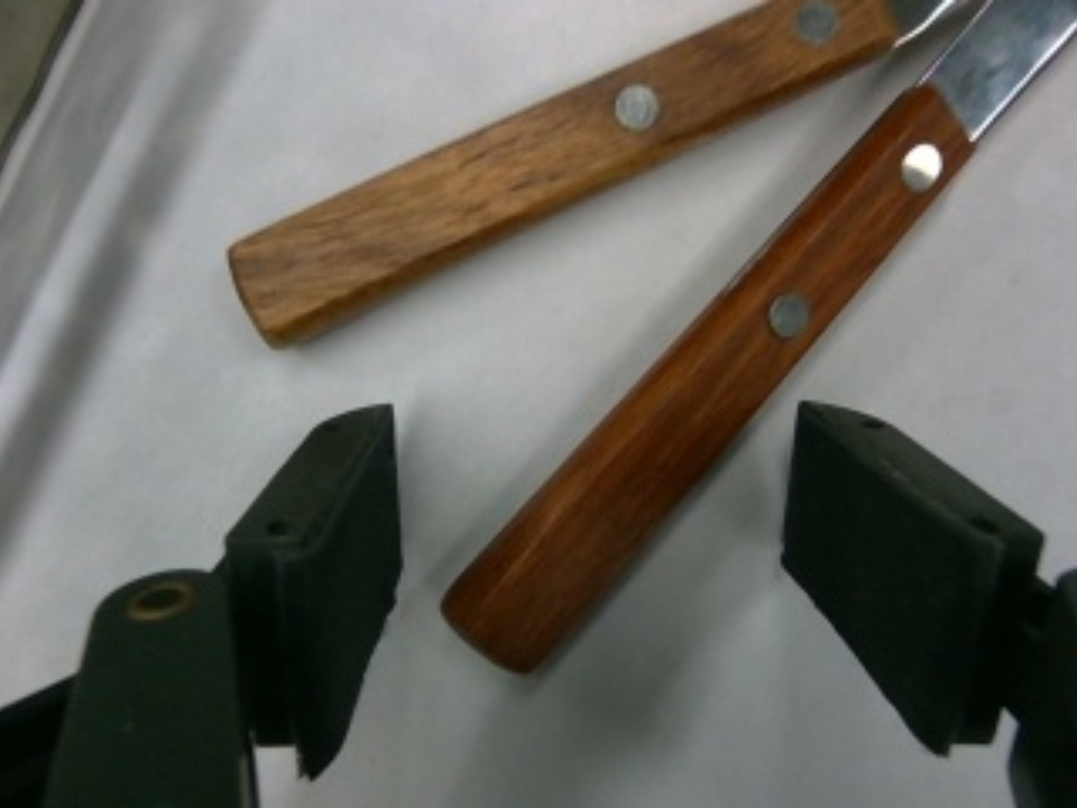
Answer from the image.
Q1. Estimate how far the dark reddish handle located at (x=698, y=419) lies from the lighter brown handle located at (x=546, y=153) in the physical scene.
A) 0.04 metres
B) 0.09 metres
A1. A

Q2. The lighter brown handle located at (x=546, y=153) is how far from the camera?
A) 0.05 metres
B) 0.10 metres
A2. B

Q3. Give the true size of the dark reddish handle located at (x=698, y=419) along its longest axis.
A) 0.02 metres
B) 0.01 metres
C) 0.10 metres
D) 0.04 metres
A3. C

